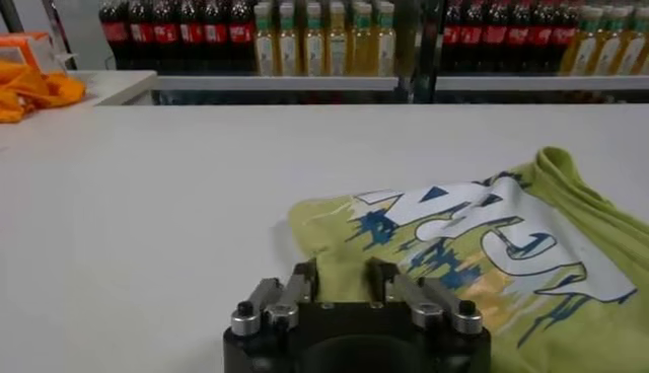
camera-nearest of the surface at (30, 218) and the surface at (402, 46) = The surface at (30, 218).
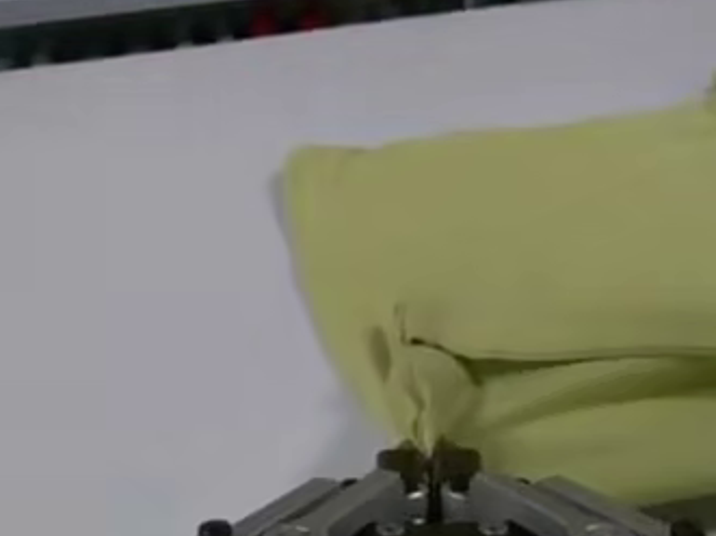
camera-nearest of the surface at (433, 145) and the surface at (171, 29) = The surface at (433, 145).
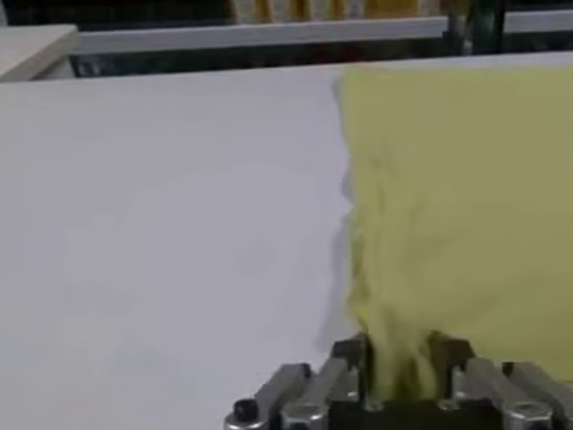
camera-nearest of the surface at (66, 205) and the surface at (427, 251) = The surface at (427, 251).
